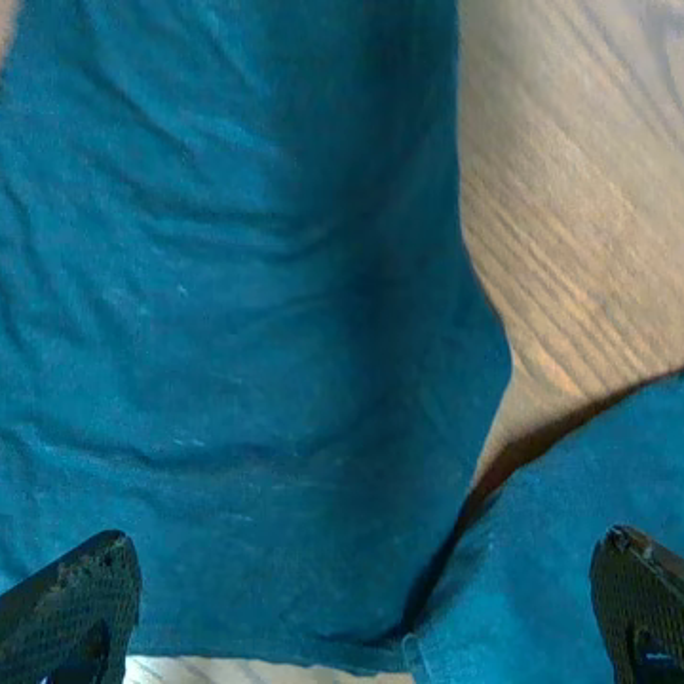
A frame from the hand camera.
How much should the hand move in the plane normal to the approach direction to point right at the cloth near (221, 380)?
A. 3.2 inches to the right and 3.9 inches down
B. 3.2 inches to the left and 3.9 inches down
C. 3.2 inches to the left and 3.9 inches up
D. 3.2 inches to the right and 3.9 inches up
B.
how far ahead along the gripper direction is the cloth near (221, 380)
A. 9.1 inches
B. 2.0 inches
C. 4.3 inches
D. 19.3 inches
A.
